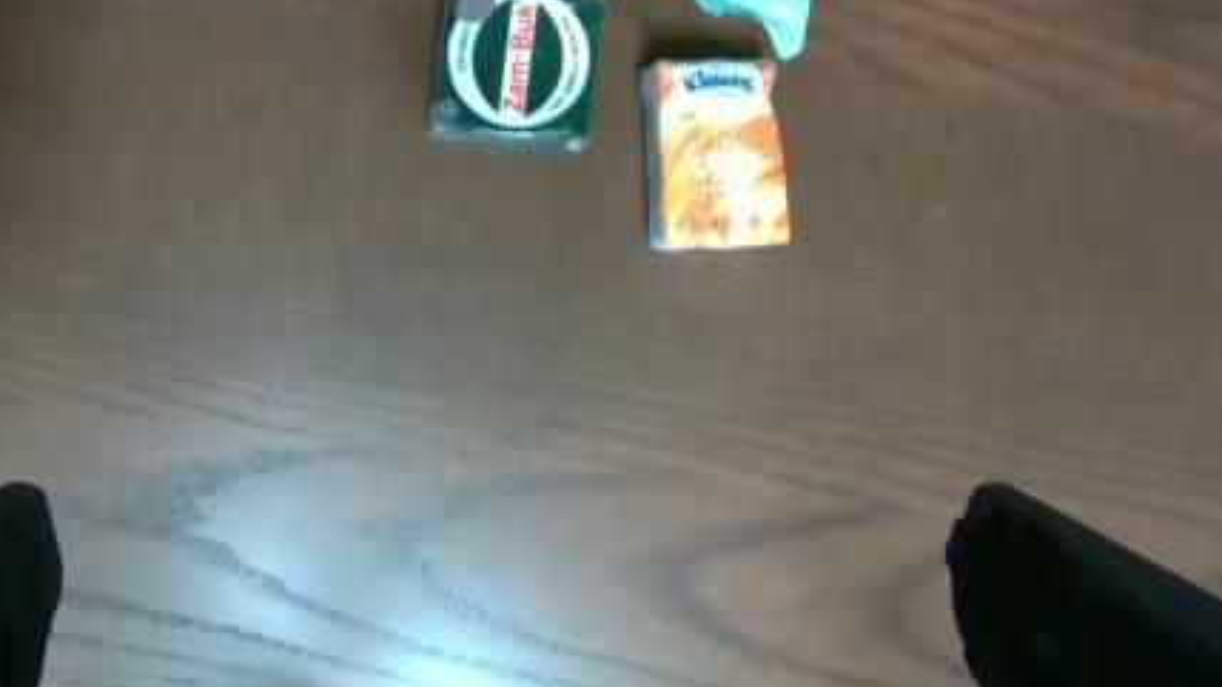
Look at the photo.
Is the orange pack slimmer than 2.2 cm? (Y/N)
N
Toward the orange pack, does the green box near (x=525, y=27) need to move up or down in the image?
down
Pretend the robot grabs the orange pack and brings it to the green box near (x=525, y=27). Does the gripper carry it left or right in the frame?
left
